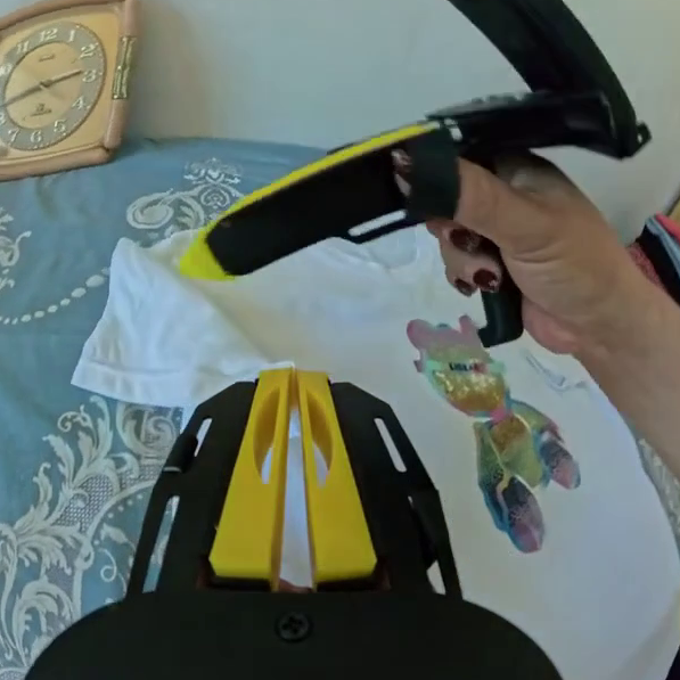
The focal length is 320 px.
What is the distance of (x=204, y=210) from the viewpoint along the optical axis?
41.7 cm

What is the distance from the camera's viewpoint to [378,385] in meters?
0.300

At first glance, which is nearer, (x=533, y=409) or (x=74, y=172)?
(x=533, y=409)

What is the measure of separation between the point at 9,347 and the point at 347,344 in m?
0.345

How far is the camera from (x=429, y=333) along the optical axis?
37.4 cm

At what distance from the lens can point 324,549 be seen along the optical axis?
0.059m

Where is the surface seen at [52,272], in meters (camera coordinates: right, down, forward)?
(-0.326, -0.092, 0.272)

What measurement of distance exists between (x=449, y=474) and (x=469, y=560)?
7.8cm

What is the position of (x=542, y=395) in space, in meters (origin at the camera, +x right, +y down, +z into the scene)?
(0.264, 0.063, 0.368)

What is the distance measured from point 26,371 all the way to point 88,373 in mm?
72

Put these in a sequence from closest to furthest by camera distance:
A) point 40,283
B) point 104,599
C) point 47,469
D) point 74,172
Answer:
1. point 104,599
2. point 47,469
3. point 40,283
4. point 74,172

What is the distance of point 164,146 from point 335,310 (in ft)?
1.811

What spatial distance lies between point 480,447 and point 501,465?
0.102 ft

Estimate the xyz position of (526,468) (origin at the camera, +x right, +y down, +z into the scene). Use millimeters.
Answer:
(201, 126, 290)

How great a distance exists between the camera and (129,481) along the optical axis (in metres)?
0.178

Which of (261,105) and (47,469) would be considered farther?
(261,105)

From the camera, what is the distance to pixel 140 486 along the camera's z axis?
0.178 metres

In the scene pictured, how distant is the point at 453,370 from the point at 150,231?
406mm

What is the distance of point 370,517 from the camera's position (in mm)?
67

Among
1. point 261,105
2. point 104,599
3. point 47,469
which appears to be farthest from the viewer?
point 261,105

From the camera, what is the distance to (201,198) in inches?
17.10

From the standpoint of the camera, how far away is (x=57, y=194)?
36.9 cm

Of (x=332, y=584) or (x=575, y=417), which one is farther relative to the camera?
(x=575, y=417)
